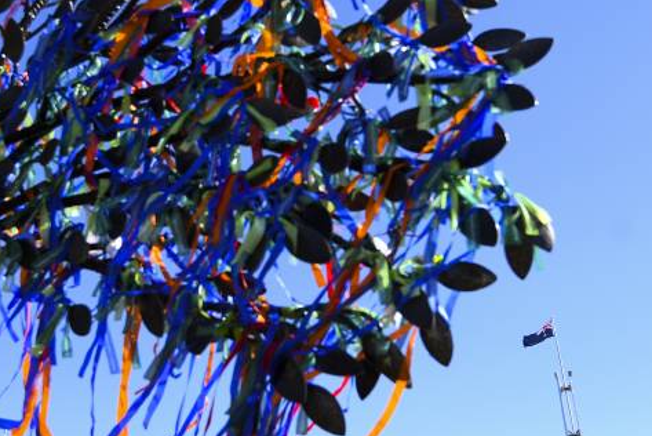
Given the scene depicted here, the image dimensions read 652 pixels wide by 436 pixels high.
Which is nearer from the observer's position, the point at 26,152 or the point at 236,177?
the point at 236,177

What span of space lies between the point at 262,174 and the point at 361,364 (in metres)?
0.53

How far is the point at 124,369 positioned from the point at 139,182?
0.64 meters

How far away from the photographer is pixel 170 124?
2282 millimetres

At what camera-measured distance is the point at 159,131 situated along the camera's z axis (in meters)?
2.40

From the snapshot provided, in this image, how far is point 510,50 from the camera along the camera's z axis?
2.38m

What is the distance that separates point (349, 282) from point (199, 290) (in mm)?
387

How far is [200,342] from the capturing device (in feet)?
7.50

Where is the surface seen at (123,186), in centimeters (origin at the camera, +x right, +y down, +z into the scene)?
(-53, -8, 231)

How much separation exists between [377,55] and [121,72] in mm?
714

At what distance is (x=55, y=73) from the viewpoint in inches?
96.0

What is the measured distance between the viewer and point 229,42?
2484mm

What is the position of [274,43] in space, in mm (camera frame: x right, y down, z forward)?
(-139, -477, 2408)

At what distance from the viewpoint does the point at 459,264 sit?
7.41 ft

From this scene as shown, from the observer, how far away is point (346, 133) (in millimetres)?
2434

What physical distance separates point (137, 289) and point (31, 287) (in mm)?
304

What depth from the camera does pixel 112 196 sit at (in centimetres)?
230

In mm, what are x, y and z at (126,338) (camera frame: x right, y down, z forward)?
(-588, 355, 2602)

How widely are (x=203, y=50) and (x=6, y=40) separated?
0.63 m

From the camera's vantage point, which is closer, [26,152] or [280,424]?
[280,424]
